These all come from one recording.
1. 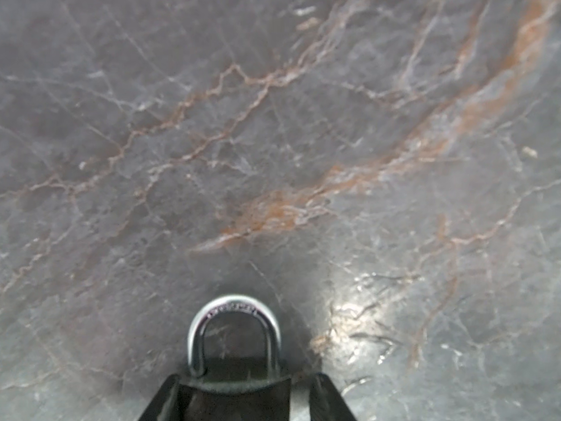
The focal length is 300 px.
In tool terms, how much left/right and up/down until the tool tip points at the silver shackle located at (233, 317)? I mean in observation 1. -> To aim the arm at the silver shackle located at (233, 317), jog it 3 millimetres left and 23 millimetres up.
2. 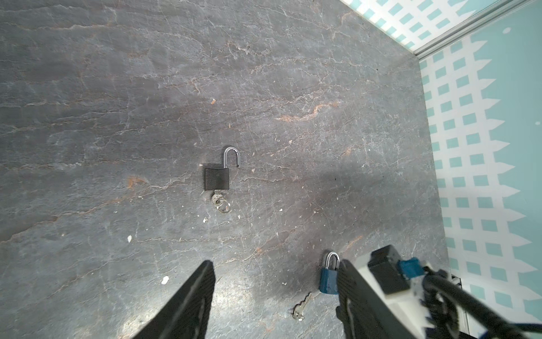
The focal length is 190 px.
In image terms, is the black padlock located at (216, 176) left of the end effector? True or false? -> true
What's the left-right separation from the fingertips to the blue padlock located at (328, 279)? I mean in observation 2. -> The lateral shift required before the jaws line up with the blue padlock located at (328, 279) is 94 millimetres right.
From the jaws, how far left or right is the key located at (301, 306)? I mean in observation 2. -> The off-center distance of the key located at (301, 306) from the gripper centerline is 44 millimetres right.
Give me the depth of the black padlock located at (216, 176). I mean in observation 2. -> The estimated depth of the black padlock located at (216, 176) from the camera is 254 millimetres.
